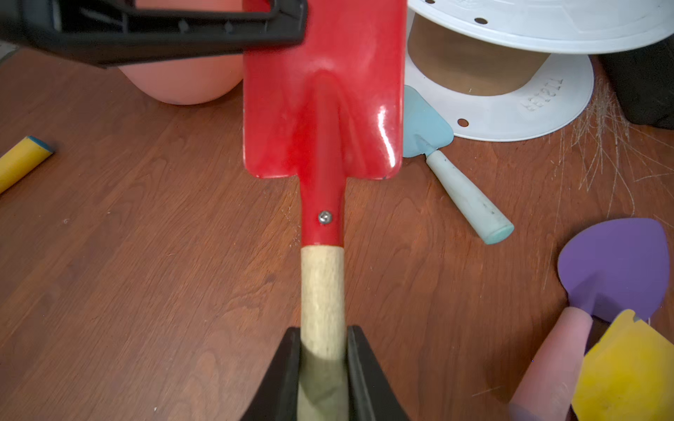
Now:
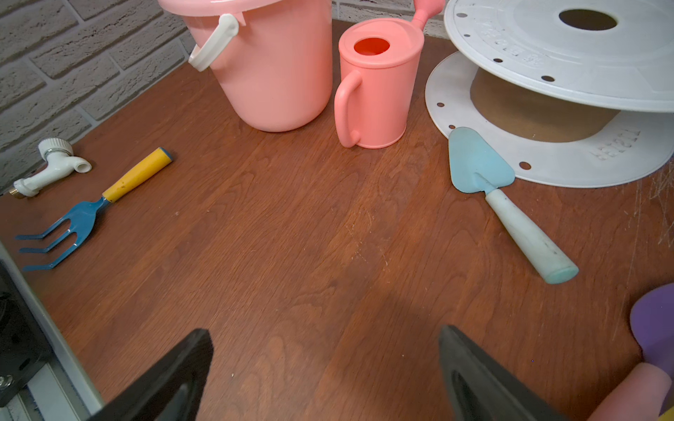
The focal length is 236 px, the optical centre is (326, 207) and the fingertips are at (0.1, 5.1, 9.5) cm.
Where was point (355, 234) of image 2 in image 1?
[293, 218]
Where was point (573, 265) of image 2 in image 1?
[509, 223]
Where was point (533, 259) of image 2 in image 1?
[473, 221]
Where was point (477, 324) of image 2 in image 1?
[423, 297]
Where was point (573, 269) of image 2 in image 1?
[509, 228]
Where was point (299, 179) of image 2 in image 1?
[223, 160]
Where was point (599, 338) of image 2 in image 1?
[532, 289]
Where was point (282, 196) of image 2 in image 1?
[204, 183]
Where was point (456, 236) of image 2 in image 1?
[399, 205]
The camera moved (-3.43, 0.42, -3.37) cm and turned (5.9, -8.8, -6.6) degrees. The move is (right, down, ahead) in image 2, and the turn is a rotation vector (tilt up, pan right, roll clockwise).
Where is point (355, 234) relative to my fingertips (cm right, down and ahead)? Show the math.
Match in image 1: (293, 218)
Lens distortion: small
With the camera's turn undone = (293, 218) rotated by (-5.9, 8.8, 6.6) degrees = (327, 241)
Disparity in x = 327 - 355 = -28 px
Pixels from centre = 327 - 326 = 1 px
Depth = (focal length * move right - pixels from centre * move ahead) / disparity = (236 * (-3.43) - 1 * (-3.37)) / (-28) = (-809.48 - (-3.37)) / (-28) = -806.11 / (-28) = 28.8 cm
Right of the camera: about 3.5 cm
Down from the camera: about 3.1 cm
Offset = (right, down, depth) - fingertips = (3.5, 3.1, 28.8) - (0.1, 5.1, 9.5) = (3.4, -2.0, 19.3) cm
Is that point where the fingertips would close? no
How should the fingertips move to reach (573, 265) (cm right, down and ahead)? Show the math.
Match in image 1: (509, 223)
Lens distortion: small, but non-square pixels can throw off triangulation
Depth: about 20.2 cm
Right of the camera: about 21.1 cm
Down from the camera: about 4.6 cm
Offset = (right, down, depth) - fingertips = (21.1, 4.6, 20.2) - (0.1, 5.1, 9.5) = (21.0, -0.5, 10.7) cm
Is that point where the fingertips would close? no
